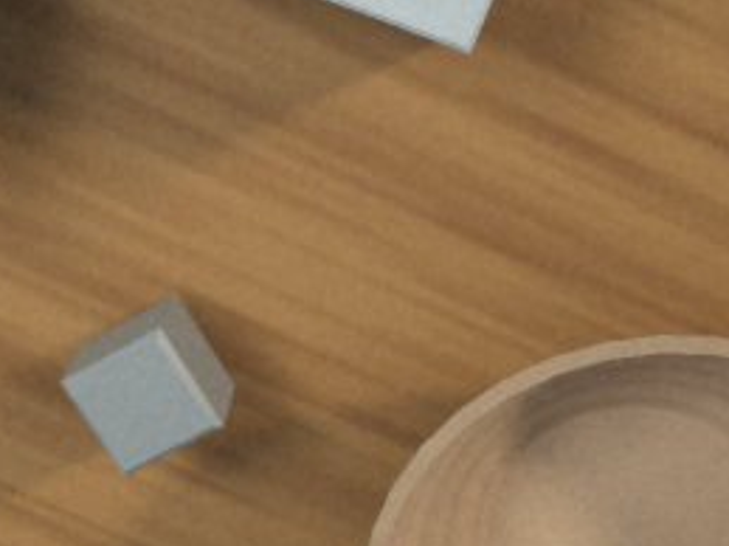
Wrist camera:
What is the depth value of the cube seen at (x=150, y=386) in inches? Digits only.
8.2
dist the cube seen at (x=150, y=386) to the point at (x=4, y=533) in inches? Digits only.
2.3
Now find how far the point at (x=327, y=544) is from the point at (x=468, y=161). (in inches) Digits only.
3.2
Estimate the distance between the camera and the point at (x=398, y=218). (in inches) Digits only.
8.7
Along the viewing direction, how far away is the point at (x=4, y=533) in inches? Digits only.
9.5
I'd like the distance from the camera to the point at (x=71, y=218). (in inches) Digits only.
8.7
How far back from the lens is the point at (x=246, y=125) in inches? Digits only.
8.5
